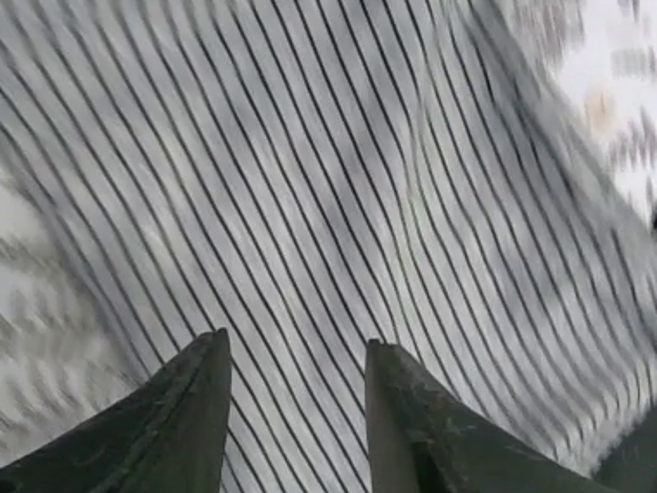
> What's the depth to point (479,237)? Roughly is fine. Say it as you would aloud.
twenty-six centimetres
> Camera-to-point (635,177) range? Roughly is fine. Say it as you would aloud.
twenty-seven centimetres
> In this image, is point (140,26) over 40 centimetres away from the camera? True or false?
false
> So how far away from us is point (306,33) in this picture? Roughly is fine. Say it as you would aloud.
twenty-three centimetres
